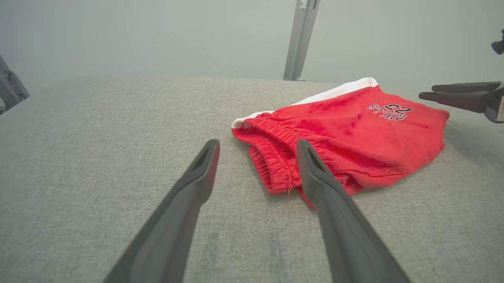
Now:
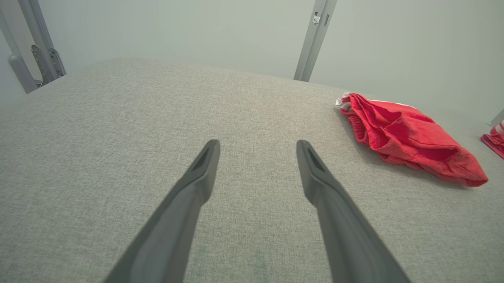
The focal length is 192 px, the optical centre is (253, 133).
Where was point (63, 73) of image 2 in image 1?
[26, 95]
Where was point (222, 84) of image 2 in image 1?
[195, 105]
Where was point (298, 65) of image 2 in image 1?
[288, 58]
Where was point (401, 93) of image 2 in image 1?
[403, 77]
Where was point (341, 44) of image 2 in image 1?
[334, 29]
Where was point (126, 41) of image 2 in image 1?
[88, 52]
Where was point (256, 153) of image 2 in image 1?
[244, 224]
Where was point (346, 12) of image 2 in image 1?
out of view
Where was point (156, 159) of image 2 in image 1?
[95, 262]
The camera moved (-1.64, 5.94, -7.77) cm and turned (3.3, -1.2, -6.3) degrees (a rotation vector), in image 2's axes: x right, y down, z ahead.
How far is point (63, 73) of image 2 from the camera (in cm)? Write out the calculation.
Same point in image 1: (26, 95)
Lens distortion: too large to triangulate
Depth by eye ≈ 76.7 cm
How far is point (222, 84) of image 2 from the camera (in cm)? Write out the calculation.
Same point in image 1: (195, 105)
Lens distortion: small
Without the rotation = (195, 105) rotated by (-3.3, 1.2, 6.3) degrees = (203, 110)
Parallax in y = 110 - 84 = 26 px
Pixels from centre = 110 - 133 = -23 px
Depth = (focal length · move down - pixels from centre · move ahead) / parallax = (192 · 5.94 - (-23) · (-7.77)) / 26 = (1140.48 - 178.71) / 26 = 961.77 / 26 = 37.0 cm
